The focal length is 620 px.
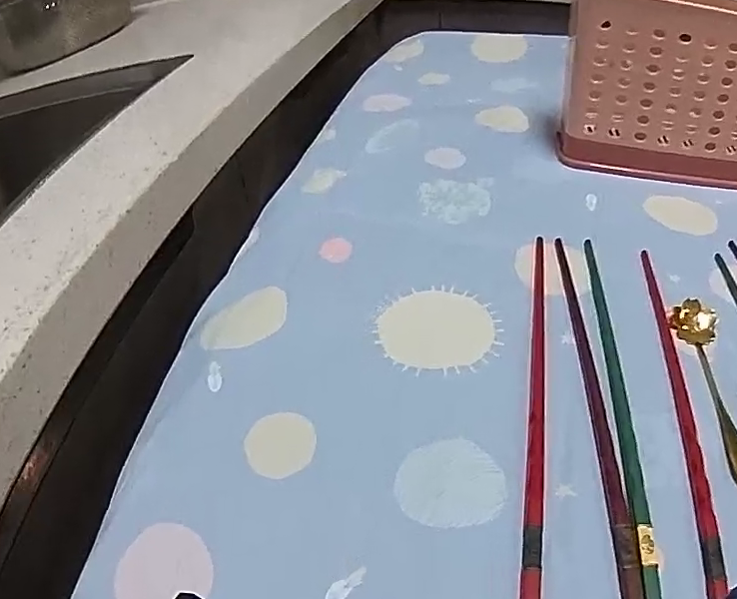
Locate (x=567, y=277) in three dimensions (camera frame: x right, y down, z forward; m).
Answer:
(0.113, -0.015, 0.341)

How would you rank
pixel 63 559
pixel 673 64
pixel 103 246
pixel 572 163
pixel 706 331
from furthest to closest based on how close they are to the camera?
pixel 572 163
pixel 673 64
pixel 103 246
pixel 706 331
pixel 63 559

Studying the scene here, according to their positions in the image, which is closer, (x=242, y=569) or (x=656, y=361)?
(x=242, y=569)

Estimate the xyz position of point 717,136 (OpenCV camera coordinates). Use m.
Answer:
(0.252, -0.133, 0.397)

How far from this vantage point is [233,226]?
19.46 inches

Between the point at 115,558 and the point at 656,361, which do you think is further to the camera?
the point at 656,361

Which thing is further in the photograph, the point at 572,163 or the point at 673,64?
the point at 572,163

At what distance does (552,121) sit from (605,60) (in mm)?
116

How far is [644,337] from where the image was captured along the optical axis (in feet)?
0.991

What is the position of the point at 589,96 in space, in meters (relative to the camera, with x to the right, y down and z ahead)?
(0.153, -0.153, 0.410)

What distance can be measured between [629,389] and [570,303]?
0.065 meters

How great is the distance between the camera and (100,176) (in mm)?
383

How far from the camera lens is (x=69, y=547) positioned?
27.2 centimetres

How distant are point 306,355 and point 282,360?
0.042 ft

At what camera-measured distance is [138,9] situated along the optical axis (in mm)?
900

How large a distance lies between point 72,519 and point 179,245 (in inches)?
7.51

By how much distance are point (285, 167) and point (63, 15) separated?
0.435m

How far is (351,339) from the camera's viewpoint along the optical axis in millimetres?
320

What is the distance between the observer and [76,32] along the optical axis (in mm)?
720

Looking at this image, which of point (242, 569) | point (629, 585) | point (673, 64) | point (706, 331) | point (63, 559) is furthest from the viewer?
point (673, 64)

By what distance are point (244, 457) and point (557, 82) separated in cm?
48.1

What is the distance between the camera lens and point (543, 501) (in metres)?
0.236

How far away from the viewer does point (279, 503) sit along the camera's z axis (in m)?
0.250
